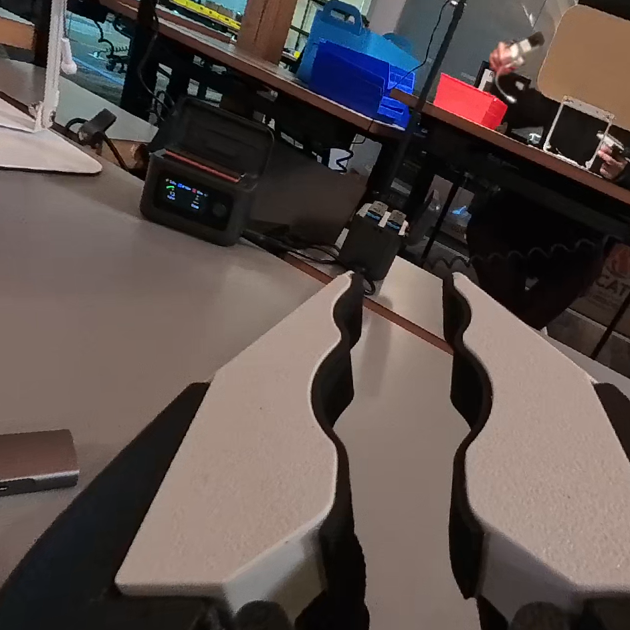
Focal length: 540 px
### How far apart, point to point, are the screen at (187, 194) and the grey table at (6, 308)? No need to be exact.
It's about 18 cm.

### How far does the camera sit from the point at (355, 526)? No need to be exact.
22 cm, roughly.

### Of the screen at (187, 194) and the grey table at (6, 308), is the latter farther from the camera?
No

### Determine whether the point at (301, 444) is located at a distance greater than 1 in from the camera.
Yes

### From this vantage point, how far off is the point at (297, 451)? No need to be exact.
It's 8 cm away.

